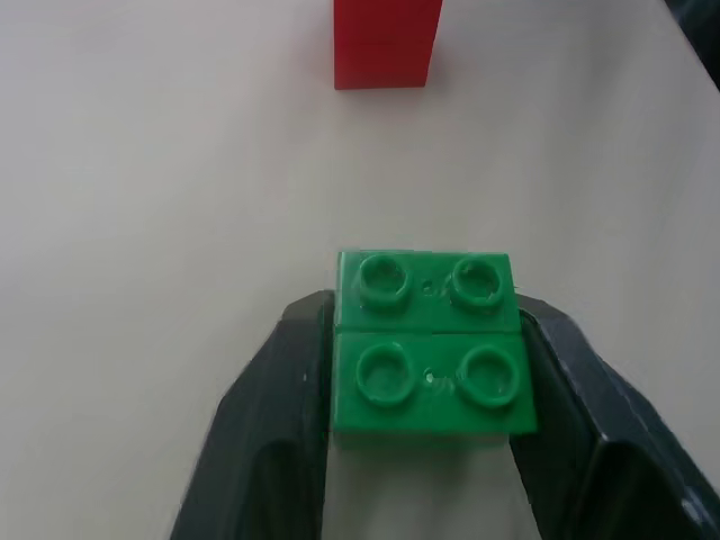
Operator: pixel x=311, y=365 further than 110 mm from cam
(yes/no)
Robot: no
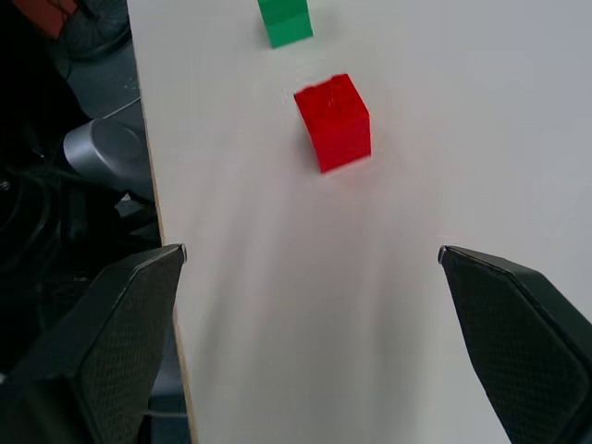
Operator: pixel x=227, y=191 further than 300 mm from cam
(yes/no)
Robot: no
